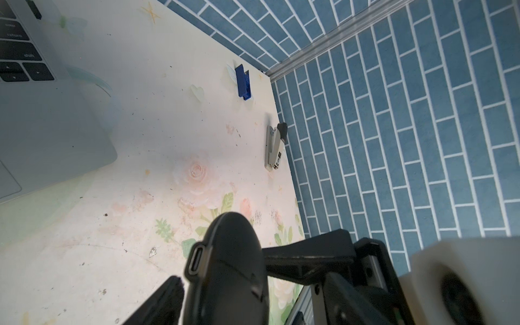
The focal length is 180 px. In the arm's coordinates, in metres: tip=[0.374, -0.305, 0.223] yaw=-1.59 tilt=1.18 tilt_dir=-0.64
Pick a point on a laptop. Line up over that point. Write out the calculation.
Laptop: at (55, 141)
Going straight down, the gripper lands at: (105, 264)
Gap right in the picture ≈ -0.074 m
Gap up in the picture ≈ 0.113 m
Picture right, in the arm's axes = (cos(yaw), sin(yaw)) = (cos(-1.59), sin(-1.59)) = (-0.019, -1.000)
Picture up, in the arm's axes = (-sin(yaw), cos(yaw)) = (1.000, -0.019)
Move = gap right × picture right + gap up × picture up = -0.074 × (-0.019, -1.000) + 0.113 × (1.000, -0.019) = (0.114, 0.072) m
New position = tip + move = (0.374, -0.305) + (0.114, 0.072) = (0.488, -0.233) m
Distance to move = √(0.114² + 0.072²) = 0.135 m
Lined up before moving (within 0.02 m)? 0.135 ≥ 0.02, so no
